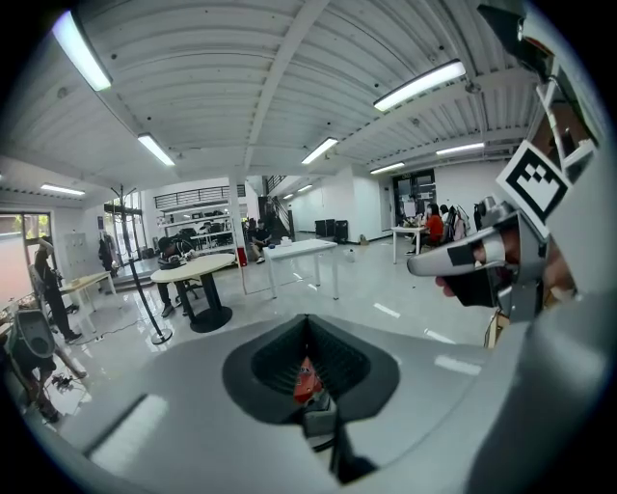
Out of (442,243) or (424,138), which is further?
(424,138)

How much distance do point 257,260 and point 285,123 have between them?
3.277 m

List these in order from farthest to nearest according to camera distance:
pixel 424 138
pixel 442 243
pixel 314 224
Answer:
1. pixel 314 224
2. pixel 424 138
3. pixel 442 243

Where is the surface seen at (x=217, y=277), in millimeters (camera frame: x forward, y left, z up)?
(2860, 1942, -623)

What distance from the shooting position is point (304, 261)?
338.0 centimetres

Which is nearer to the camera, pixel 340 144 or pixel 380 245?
pixel 340 144

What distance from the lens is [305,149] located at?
9.451 feet

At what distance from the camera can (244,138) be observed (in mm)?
2219

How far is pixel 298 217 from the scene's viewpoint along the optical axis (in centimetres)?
697.2

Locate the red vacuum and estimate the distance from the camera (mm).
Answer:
(306,381), 468 mm

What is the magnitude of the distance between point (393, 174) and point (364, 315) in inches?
213.92

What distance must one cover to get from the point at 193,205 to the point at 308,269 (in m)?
3.116

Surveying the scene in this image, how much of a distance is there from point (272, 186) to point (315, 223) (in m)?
2.578

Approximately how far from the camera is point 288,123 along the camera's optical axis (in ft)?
6.440

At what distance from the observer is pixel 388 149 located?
3.080 meters

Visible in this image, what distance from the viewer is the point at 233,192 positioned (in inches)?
139.21

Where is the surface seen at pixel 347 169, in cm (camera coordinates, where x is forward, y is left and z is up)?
(415.2, -126.7, 248.4)

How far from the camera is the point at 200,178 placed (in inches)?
122.26
